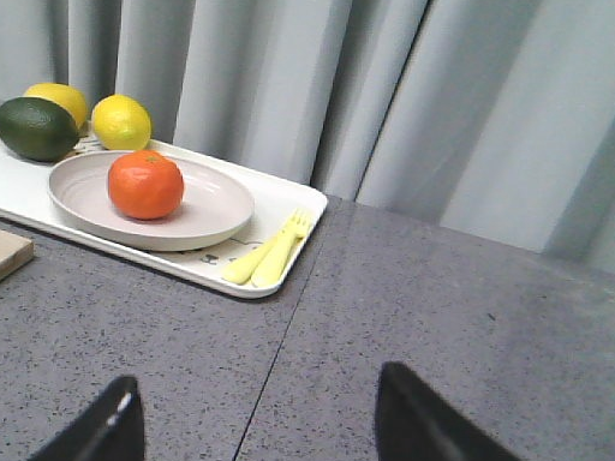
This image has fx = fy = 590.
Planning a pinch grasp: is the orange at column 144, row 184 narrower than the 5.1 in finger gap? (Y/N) Y.
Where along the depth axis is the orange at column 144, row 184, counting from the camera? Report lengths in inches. Estimated at 21 in.
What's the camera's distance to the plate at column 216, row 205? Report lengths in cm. Roughly 63 cm.
